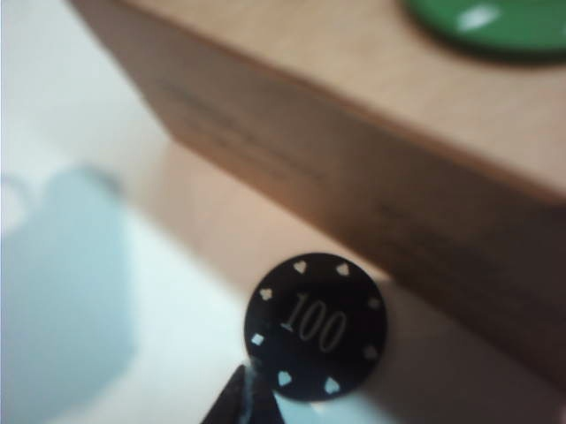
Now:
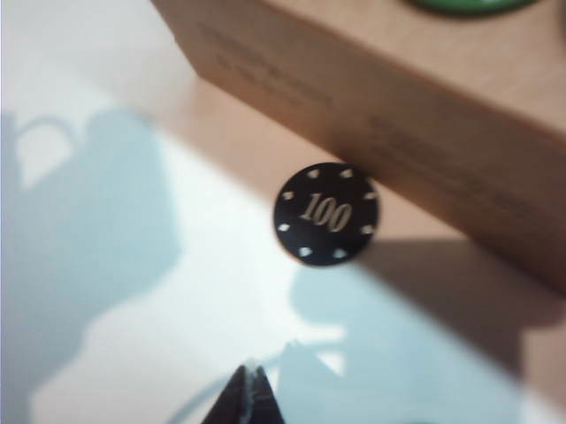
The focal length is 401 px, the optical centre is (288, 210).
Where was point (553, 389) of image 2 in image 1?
out of view
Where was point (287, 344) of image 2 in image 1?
out of view
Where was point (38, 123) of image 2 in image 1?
out of view
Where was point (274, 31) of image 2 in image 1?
[243, 86]
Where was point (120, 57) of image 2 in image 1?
[90, 114]
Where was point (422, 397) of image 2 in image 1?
out of view
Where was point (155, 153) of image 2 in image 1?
[110, 227]
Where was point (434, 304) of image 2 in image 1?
out of view
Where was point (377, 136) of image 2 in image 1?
[385, 234]
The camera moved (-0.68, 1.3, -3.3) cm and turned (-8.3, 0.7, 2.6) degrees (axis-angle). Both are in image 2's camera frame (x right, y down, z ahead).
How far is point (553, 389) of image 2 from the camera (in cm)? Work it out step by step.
Same point in image 1: out of view, so can't triangulate
Depth ≈ 11.3 cm
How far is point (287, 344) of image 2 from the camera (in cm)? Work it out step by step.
Same point in image 1: out of view, so can't triangulate
Depth ≈ 13.5 cm
